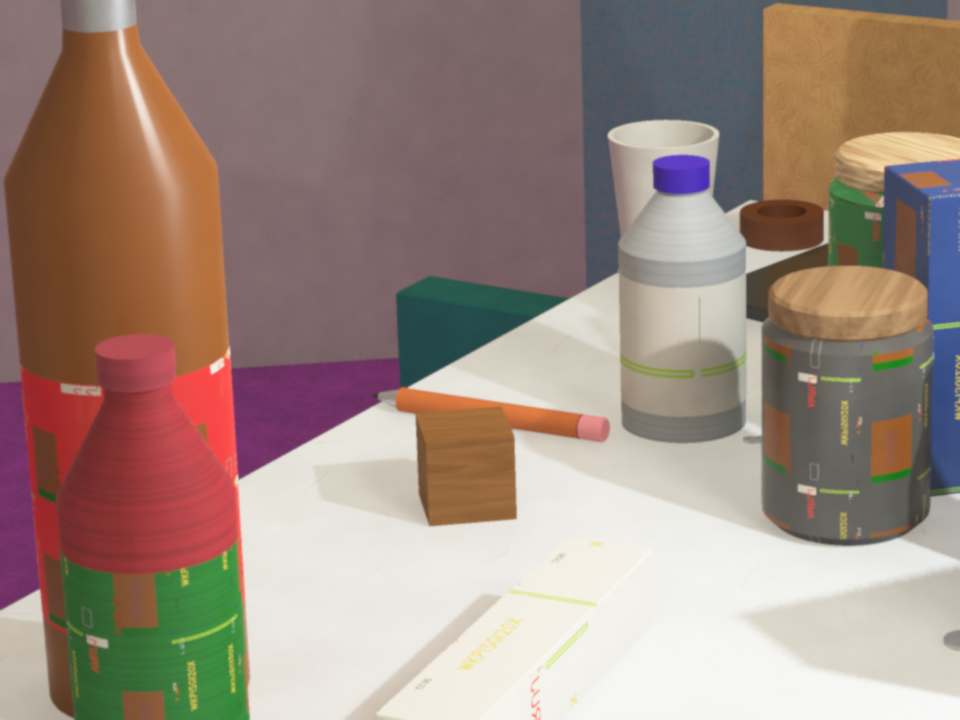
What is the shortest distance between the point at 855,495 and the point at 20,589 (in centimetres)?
229.2

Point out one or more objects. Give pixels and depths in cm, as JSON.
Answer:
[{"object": "block", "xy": [466, 466], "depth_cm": 142.2}]

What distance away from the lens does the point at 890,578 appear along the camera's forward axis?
4.435 ft

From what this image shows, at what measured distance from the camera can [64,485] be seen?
1107mm

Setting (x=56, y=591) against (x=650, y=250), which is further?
(x=650, y=250)

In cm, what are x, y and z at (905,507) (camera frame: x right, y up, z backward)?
(20.4, -7.1, -138.6)

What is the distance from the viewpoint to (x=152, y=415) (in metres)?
1.092

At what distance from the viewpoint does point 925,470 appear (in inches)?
54.84

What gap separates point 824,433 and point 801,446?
0.014 metres

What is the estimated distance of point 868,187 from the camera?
1486 millimetres

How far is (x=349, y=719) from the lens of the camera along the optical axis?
1.230 meters

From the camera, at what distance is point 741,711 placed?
122.6 centimetres

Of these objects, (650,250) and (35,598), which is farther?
(650,250)

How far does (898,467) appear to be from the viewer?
4.514ft

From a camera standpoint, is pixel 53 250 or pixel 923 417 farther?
pixel 923 417

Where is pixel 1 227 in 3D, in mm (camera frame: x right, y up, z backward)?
(-692, 192, -4179)

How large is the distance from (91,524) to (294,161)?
3124mm

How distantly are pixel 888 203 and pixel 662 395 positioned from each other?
0.162 meters
